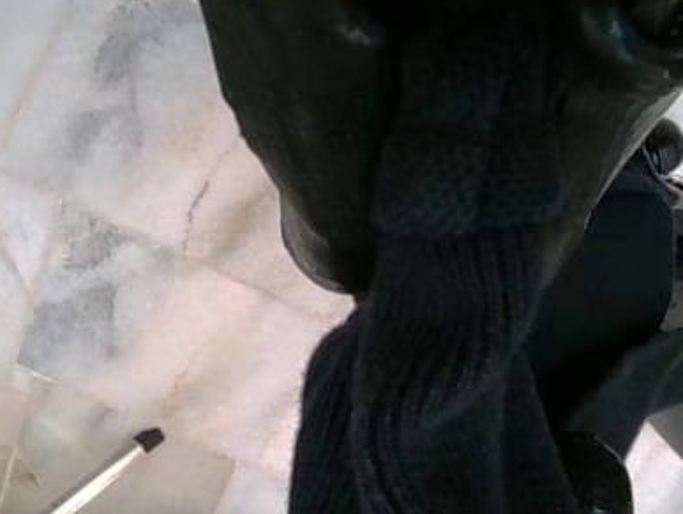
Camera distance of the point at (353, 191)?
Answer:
0.068m
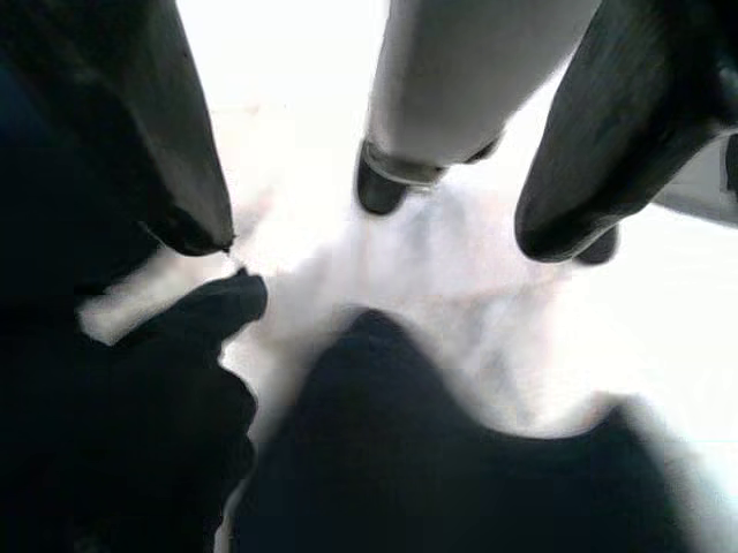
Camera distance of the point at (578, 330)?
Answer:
0.614m
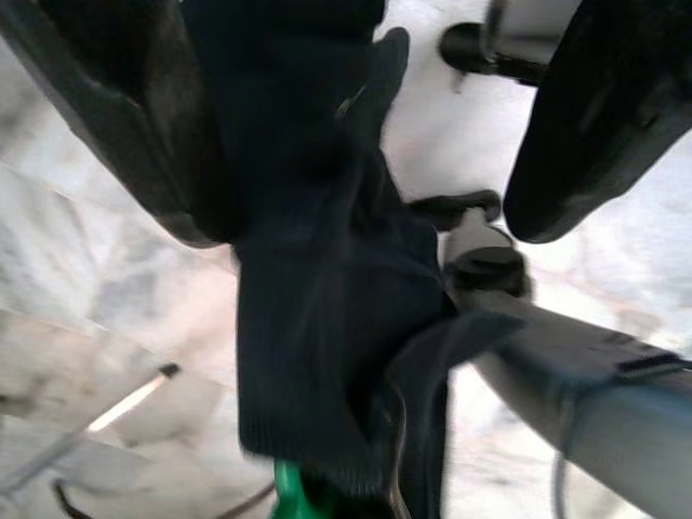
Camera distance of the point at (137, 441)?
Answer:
1.016m
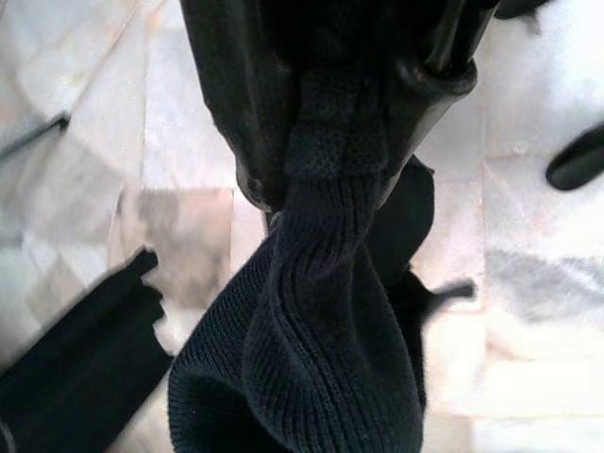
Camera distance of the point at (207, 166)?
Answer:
0.793m
